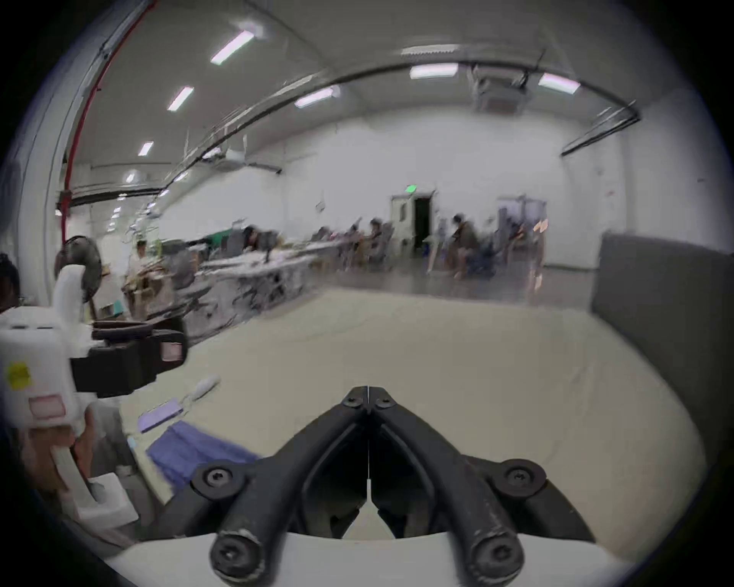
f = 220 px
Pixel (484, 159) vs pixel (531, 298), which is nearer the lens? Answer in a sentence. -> The closer one is pixel (531, 298).
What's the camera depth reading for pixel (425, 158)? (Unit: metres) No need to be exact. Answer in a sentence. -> Pixel (425, 158) sits about 5.9 m away.
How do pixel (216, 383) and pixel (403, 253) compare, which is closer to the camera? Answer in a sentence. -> Pixel (216, 383) is nearer the lens.
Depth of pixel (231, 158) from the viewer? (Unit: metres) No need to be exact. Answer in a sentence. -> It's 4.5 m away.
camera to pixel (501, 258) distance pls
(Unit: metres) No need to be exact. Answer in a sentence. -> That's 5.7 m.
